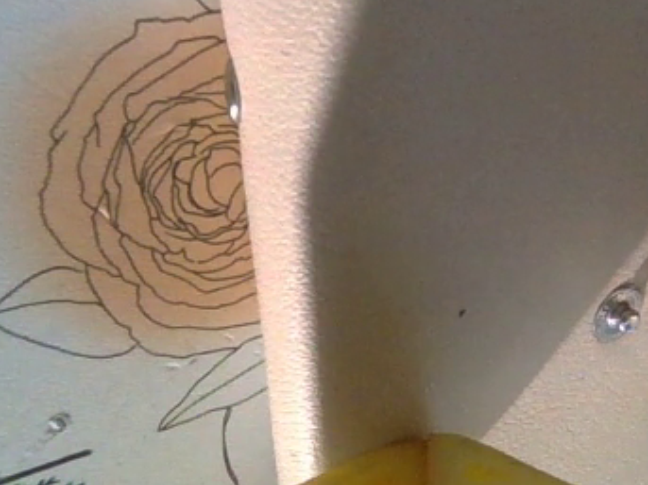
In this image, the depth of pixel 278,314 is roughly 81 mm.
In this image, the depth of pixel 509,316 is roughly 88 mm.
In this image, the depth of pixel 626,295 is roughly 97 mm.
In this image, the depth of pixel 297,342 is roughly 81 mm.
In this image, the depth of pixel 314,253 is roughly 75 mm.
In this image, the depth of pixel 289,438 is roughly 89 mm.
